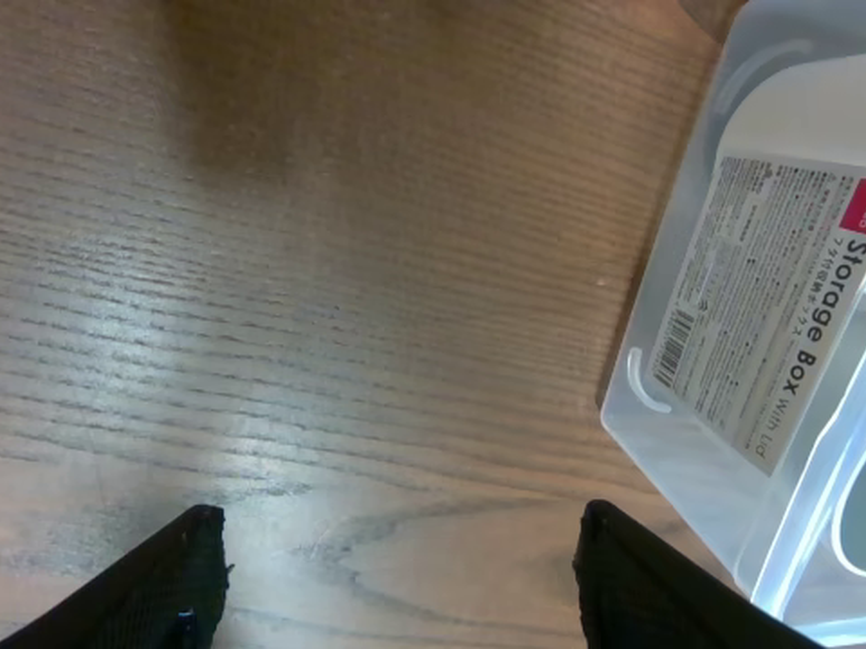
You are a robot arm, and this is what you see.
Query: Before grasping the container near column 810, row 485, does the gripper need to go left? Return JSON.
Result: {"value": false}
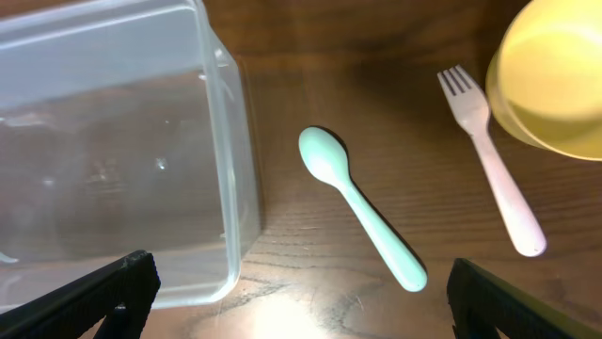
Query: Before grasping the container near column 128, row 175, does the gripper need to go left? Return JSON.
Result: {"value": true}
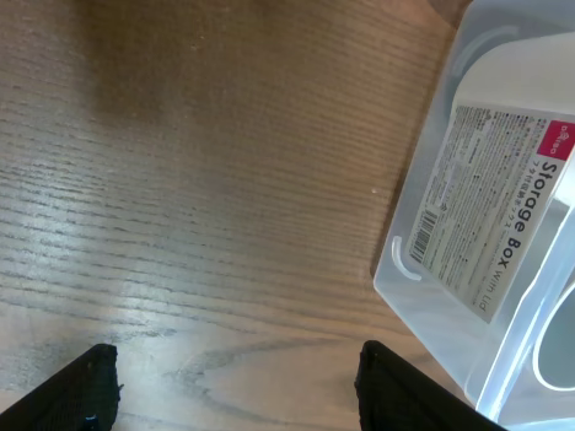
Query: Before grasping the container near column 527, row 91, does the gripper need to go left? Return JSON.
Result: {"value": false}
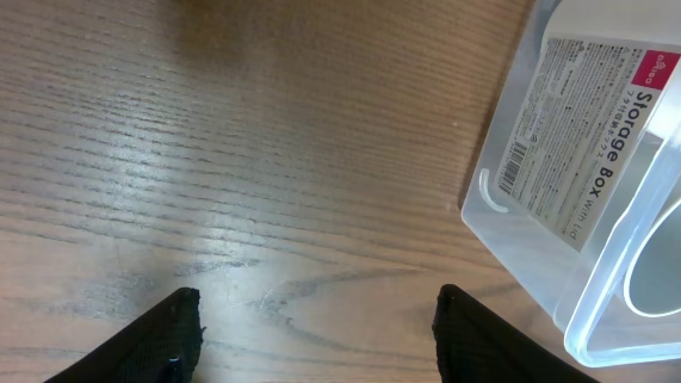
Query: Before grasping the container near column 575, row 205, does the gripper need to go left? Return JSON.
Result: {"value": false}
